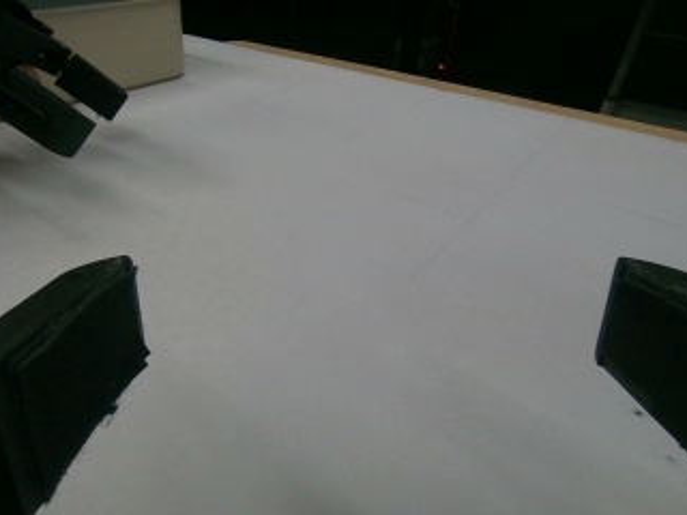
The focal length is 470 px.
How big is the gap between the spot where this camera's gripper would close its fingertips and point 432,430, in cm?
6.6

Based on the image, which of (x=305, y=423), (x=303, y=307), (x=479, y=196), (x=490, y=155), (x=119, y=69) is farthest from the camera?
(x=119, y=69)

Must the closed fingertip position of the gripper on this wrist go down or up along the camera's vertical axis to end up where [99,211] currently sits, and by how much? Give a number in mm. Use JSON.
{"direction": "up", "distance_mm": 32}

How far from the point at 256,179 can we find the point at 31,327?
237 millimetres

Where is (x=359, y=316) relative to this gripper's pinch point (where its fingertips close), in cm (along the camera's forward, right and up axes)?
(7.9, 0.1, -1.8)

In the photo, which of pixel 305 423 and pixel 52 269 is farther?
pixel 52 269

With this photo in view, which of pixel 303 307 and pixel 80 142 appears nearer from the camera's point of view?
pixel 303 307

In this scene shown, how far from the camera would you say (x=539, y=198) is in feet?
0.939

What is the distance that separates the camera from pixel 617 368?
87mm

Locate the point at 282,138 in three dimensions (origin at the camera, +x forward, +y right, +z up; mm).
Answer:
(345, -45, 88)

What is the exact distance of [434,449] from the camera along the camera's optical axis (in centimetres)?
14.5

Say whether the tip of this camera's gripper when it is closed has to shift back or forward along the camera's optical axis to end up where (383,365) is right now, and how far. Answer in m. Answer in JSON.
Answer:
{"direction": "forward", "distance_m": 0.059}

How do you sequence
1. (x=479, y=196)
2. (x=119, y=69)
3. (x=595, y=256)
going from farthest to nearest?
(x=119, y=69) → (x=479, y=196) → (x=595, y=256)

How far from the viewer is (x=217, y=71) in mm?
490

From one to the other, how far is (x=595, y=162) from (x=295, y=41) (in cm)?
134.7

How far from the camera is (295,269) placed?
0.215 meters

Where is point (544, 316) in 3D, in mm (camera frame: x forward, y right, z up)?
(198, 84, -25)

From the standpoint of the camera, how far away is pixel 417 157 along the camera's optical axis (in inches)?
12.80

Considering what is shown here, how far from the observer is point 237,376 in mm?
163

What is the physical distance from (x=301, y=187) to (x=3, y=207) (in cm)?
16.6

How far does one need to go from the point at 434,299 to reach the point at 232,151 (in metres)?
0.190

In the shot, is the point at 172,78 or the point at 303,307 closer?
the point at 303,307

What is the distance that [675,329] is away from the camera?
7.4 centimetres

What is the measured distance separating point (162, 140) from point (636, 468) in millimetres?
327

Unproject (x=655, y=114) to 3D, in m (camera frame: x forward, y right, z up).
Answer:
(1.436, 0.948, 0.434)

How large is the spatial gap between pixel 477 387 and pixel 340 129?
249 mm

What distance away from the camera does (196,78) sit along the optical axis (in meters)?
0.467
